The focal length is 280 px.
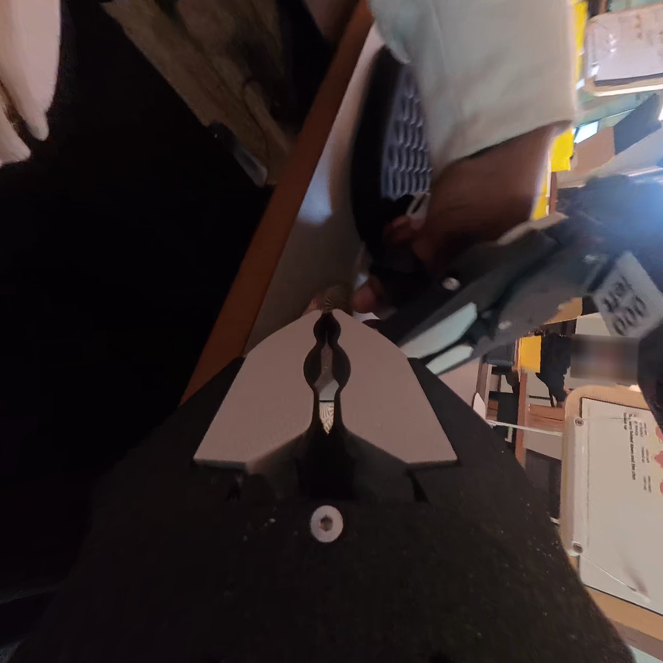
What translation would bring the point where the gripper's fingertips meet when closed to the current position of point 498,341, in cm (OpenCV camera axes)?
(9.7, 1.4, 1.4)

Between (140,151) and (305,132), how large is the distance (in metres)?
0.10

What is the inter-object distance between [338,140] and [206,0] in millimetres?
1138

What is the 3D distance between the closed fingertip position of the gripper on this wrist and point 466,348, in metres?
0.08

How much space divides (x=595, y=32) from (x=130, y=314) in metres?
1.35

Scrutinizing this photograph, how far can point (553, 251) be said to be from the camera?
4.37 inches

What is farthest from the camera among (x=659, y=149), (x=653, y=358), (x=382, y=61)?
(x=659, y=149)

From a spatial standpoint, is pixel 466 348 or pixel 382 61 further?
pixel 382 61

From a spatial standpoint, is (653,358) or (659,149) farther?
(659,149)

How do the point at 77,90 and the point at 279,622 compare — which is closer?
the point at 279,622

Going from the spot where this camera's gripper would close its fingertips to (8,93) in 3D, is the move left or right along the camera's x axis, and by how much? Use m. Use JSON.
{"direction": "left", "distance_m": 0.090}

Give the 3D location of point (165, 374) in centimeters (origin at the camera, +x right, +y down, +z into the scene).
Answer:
(-9.0, 2.3, 15.1)

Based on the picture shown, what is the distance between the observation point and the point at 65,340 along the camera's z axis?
12.4 cm

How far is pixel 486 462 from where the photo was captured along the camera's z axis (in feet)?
0.21

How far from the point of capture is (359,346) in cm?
10.2

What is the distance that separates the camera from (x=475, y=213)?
137 millimetres

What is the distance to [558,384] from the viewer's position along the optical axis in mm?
1965

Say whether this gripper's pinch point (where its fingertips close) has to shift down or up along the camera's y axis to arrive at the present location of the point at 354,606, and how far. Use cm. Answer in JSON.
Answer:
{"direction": "down", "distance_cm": 4.9}

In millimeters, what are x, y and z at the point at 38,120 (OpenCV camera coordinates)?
(-95, -69, 90)

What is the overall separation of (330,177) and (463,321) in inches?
4.42

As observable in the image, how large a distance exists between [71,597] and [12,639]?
0.24 m

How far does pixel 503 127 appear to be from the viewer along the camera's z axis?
12.6 centimetres

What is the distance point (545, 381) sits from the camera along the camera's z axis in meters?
2.02

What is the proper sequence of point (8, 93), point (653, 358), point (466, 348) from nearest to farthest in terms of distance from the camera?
point (8, 93) → point (653, 358) → point (466, 348)

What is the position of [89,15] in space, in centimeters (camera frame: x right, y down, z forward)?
(-10.8, -14.1, 12.4)

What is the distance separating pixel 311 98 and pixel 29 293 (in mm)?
1173

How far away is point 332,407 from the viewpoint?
0.17 meters
